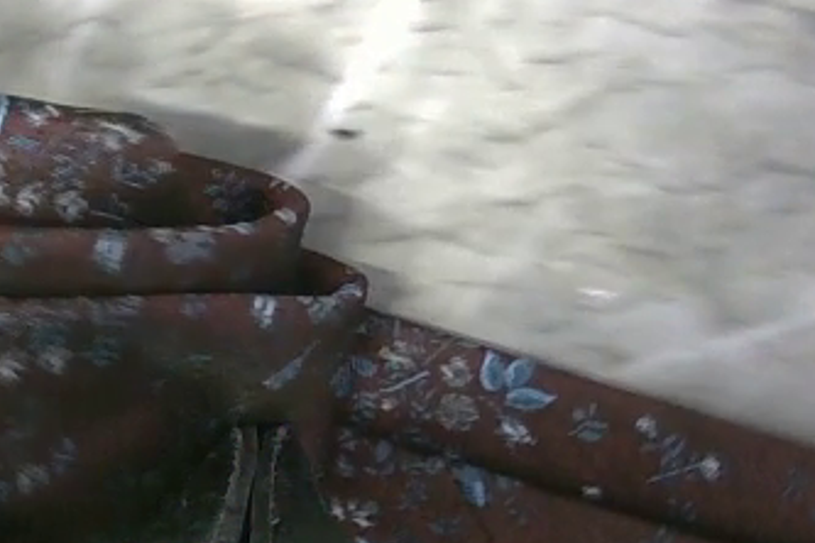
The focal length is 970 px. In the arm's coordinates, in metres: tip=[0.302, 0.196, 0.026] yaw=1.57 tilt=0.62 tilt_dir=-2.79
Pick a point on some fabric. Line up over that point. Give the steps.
Fabric: pixel (15, 328)
Spot straight below the gripper: (284, 418)
Error right in the picture ≈ -0.021 m
Error up in the picture ≈ 0.028 m
Picture right, in the arm's axes = (cos(yaw), sin(yaw)) = (cos(1.57), sin(1.57)) = (0.001, 1.000)
Picture up, in the arm's axes = (-sin(yaw), cos(yaw)) = (-1.000, 0.001)
Move = error right × picture right + error up × picture up = -0.021 × (0.001, 1.000) + 0.028 × (-1.000, 0.001) = (-0.028, -0.021) m
Target = tip + move = (0.302, 0.196) + (-0.028, -0.021) = (0.274, 0.175) m
Length of the move = √((-0.028)² + (-0.021)²) = 0.035 m
Lined up before moving (within 0.02 m)? 0.035 ≥ 0.02, so no
